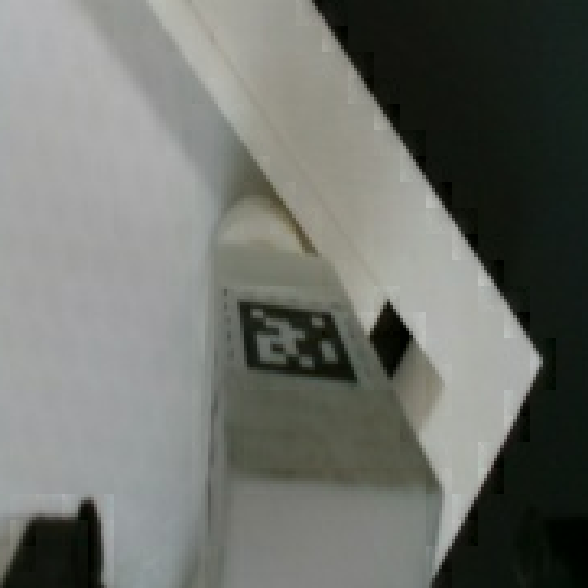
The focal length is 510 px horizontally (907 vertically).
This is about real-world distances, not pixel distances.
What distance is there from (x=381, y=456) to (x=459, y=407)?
3.05 inches

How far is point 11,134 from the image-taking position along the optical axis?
0.155 meters

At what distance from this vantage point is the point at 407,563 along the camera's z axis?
0.071 meters

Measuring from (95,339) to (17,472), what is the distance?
0.037 m

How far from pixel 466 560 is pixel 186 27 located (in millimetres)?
138

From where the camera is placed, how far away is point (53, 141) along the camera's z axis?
0.156 metres

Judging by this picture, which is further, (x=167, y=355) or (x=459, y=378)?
(x=167, y=355)

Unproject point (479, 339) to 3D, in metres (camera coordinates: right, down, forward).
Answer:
(0.051, 0.007, 0.143)

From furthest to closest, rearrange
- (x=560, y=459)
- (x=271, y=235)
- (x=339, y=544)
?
(x=560, y=459) > (x=271, y=235) > (x=339, y=544)

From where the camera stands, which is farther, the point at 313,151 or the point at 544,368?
the point at 544,368

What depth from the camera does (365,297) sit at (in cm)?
14.0

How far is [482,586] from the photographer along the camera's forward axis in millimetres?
186

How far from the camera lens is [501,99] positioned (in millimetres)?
164

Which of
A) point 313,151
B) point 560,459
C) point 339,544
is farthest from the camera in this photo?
point 560,459

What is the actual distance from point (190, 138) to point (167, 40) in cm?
1.8

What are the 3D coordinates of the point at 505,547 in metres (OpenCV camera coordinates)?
(0.074, 0.050, 0.184)

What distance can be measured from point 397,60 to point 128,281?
0.094m

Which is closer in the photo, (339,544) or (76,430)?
(339,544)

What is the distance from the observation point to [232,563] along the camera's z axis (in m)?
0.068

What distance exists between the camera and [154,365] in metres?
0.167

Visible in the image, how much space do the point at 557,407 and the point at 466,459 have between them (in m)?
0.052

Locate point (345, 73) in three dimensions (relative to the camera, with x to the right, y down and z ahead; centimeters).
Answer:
(1.3, -3.2, 13.1)

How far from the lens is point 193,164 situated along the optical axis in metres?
0.159
